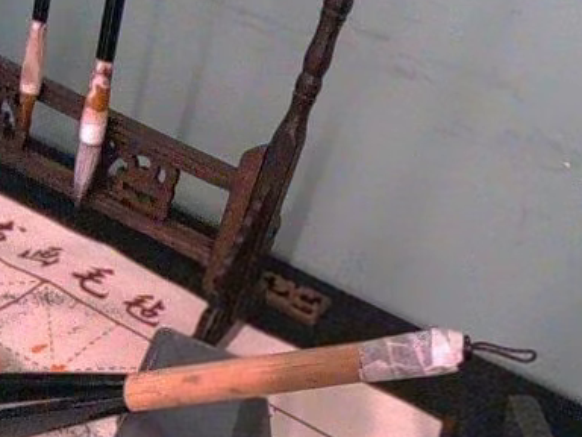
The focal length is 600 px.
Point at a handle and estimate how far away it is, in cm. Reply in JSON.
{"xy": [423, 354], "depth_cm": 18.8}
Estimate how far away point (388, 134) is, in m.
0.41
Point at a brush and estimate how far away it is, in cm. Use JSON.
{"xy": [94, 120], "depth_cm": 30.5}
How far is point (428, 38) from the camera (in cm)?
38.1
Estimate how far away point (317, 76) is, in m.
0.28
